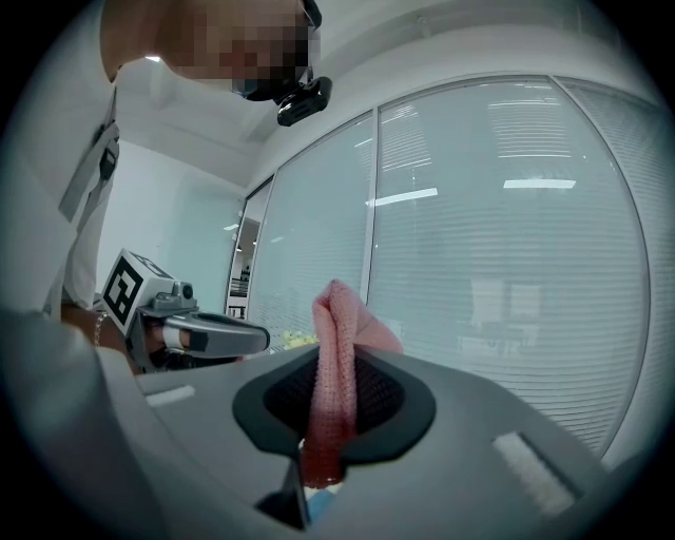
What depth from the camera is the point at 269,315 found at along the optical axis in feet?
3.371

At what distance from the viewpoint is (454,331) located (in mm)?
387

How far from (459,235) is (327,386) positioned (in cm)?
54.5

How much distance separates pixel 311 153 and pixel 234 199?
61.33 inches

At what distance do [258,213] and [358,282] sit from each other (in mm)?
2077

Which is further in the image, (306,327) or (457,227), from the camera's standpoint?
(306,327)

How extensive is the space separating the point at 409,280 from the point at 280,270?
824 mm

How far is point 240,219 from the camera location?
2063 mm

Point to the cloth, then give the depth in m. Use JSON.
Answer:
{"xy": [339, 315], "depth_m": 0.105}

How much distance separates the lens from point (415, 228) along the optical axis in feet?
1.719

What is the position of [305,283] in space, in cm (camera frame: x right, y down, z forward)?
(-18.0, 9.4, 84.0)

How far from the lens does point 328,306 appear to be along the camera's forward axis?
11.2 cm

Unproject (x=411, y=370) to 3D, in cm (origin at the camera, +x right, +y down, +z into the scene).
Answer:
(3.4, 5.0, 6.3)

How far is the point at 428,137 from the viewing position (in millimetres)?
532

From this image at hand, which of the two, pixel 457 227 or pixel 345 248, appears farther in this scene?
pixel 345 248

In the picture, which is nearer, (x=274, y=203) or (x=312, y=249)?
(x=312, y=249)

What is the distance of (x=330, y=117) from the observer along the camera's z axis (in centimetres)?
105.7

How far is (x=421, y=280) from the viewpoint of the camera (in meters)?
0.481
